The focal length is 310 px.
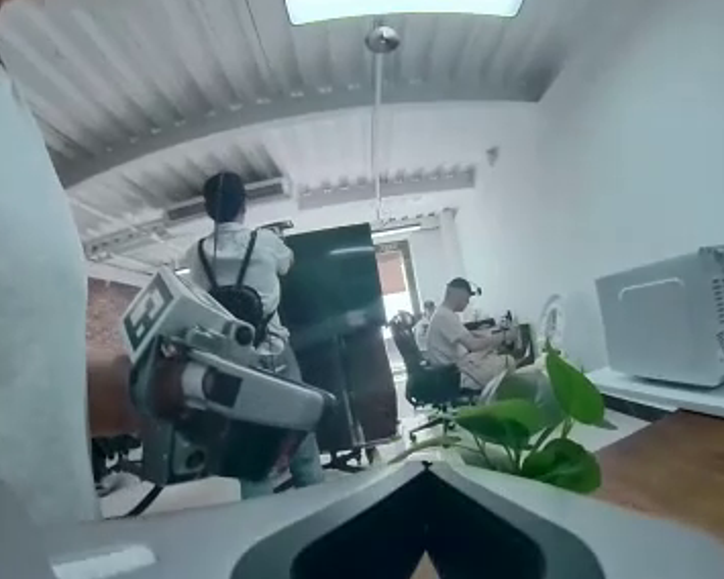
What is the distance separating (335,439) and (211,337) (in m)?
2.153

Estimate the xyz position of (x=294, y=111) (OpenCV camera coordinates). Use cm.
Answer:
(-57.1, -141.1, 234.6)

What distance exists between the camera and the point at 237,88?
216.9 cm

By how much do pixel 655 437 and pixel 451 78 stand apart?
2806mm

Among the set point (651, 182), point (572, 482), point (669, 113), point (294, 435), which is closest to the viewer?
point (572, 482)

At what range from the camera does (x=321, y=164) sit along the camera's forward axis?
3.460 meters

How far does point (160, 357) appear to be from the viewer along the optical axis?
0.214 meters

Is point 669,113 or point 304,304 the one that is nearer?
point 669,113

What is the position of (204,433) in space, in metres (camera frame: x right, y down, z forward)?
(-0.126, 0.108, 0.222)

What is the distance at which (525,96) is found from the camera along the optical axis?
224.7 centimetres

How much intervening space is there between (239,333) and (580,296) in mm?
2589

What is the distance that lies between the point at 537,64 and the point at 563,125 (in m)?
0.584

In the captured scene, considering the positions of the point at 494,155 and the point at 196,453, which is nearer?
the point at 196,453

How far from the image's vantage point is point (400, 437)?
2.274m

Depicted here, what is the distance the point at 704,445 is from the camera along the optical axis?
22.7 centimetres

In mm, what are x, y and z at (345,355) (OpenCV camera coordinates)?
(-126, 476, 2220)

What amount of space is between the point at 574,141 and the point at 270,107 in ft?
7.861

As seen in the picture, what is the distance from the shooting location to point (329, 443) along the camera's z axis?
2107 millimetres

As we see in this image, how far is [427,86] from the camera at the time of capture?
2302 millimetres

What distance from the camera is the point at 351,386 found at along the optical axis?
222.3 cm

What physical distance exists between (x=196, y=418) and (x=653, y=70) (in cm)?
231.8

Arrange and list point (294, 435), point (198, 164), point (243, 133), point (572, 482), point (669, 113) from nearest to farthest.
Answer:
point (572, 482)
point (294, 435)
point (669, 113)
point (243, 133)
point (198, 164)
